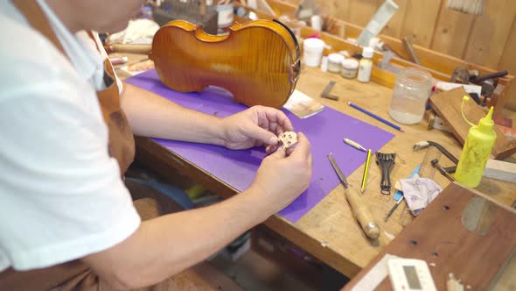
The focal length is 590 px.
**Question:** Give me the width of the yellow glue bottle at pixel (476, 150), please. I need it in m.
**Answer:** approx. 0.050 meters

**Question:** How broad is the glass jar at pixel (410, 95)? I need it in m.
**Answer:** approx. 0.077 meters

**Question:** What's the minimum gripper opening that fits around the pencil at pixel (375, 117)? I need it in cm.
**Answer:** approx. 0.7 centimeters

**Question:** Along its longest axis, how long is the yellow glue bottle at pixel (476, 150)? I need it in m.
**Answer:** approx. 0.154 meters

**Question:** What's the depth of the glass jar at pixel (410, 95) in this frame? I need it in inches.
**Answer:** approx. 51.9 inches

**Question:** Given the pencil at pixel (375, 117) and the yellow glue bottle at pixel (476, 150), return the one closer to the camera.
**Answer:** the yellow glue bottle

